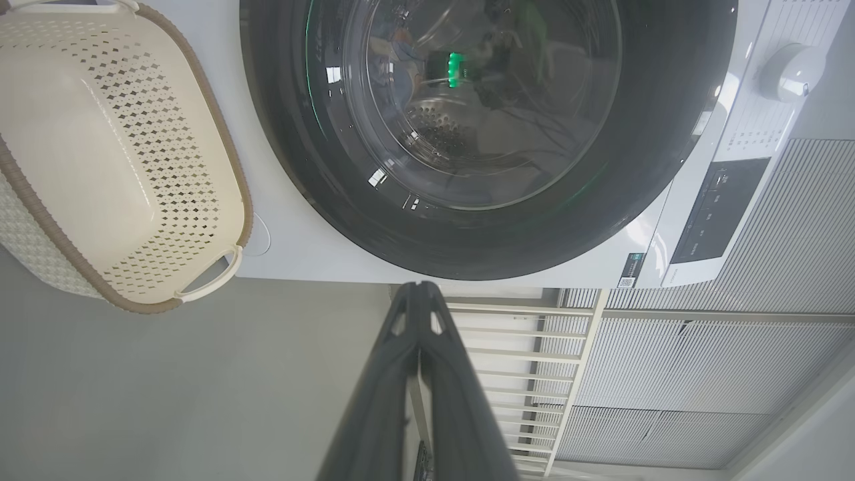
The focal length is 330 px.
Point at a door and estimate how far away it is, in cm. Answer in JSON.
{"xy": [468, 233], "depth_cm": 41.9}
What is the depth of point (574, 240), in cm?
39.0
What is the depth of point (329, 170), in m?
0.391
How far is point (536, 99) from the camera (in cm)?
37.1
